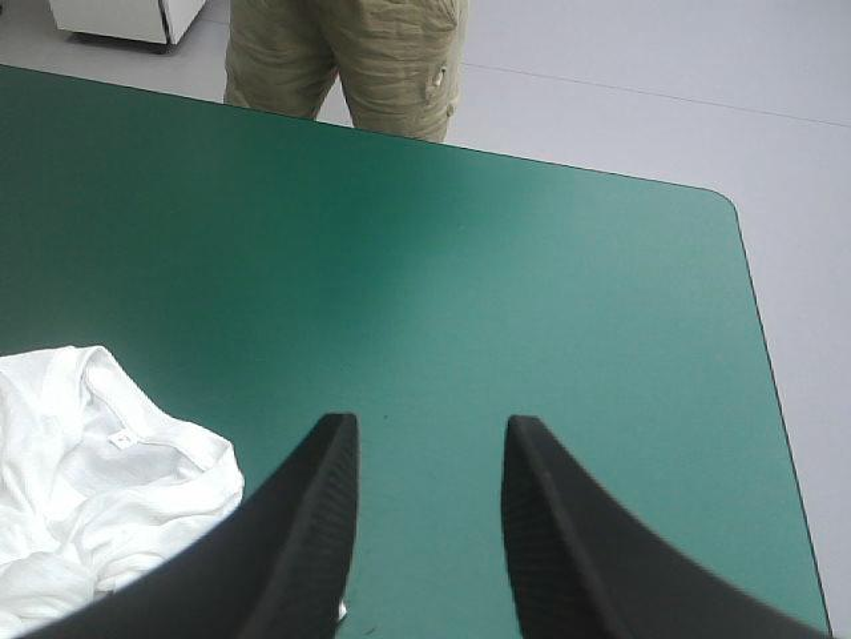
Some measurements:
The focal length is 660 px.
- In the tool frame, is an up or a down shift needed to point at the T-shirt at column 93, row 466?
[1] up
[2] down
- [2]
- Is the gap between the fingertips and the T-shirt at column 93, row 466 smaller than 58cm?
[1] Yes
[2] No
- [1]
